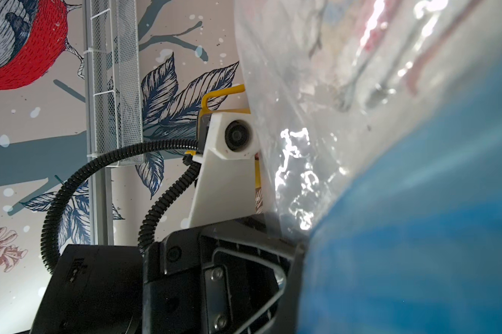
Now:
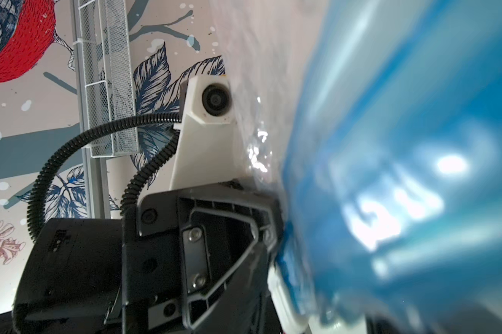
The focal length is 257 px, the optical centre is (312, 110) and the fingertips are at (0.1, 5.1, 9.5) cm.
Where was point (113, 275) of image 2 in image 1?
[126, 307]
